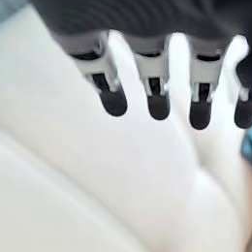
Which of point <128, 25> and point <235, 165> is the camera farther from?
point <235, 165>

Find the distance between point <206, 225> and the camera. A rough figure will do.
19 inches

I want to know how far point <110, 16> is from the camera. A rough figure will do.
3 inches

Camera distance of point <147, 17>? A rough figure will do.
3 inches

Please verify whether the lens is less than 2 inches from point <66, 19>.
nope

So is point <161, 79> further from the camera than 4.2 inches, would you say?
yep

